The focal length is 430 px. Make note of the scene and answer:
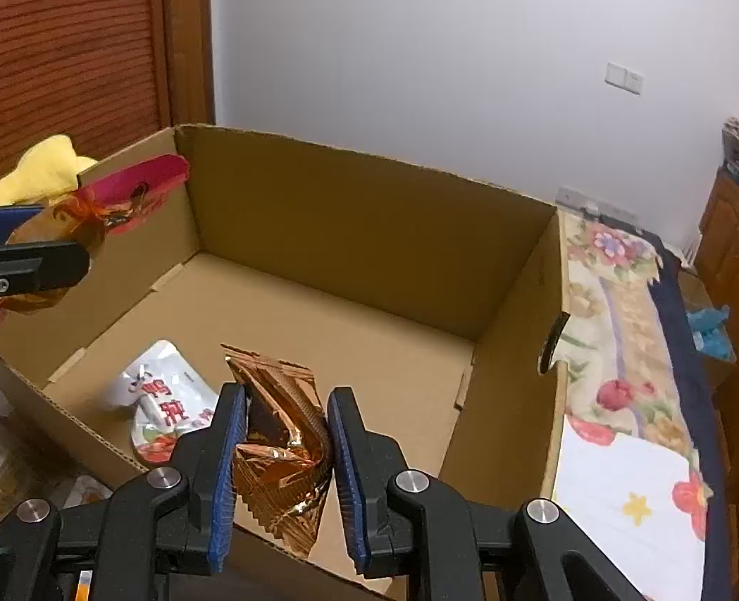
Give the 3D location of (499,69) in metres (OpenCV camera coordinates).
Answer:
(0.590, -0.950, 1.594)

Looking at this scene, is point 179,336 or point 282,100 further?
point 282,100

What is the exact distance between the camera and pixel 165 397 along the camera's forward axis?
232 millimetres

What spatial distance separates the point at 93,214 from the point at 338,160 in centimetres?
18.6

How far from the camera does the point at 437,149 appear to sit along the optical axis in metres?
1.906

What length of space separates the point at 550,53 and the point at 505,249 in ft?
5.524

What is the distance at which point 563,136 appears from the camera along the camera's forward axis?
5.480 feet

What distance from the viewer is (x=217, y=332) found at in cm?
30.9

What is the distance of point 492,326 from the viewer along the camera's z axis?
306 mm

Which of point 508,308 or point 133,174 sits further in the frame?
point 508,308

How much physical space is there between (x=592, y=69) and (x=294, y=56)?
1371mm

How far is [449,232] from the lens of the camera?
288 mm

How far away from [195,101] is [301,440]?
7.168ft

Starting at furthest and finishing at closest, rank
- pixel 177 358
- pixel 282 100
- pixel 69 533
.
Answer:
pixel 282 100, pixel 177 358, pixel 69 533

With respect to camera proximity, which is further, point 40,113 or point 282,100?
point 282,100

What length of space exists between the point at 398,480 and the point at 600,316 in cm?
92.6

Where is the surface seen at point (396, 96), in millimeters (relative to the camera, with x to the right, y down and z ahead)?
(150, -912, 1807)

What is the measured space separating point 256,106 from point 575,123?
61.84 inches

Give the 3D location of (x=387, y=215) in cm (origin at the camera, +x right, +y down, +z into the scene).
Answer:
(1.3, -5.9, 29.8)

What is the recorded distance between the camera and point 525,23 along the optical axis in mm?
1434

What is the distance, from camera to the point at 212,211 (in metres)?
0.350

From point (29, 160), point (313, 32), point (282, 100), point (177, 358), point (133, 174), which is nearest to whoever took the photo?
point (133, 174)

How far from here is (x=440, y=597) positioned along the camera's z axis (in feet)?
0.174
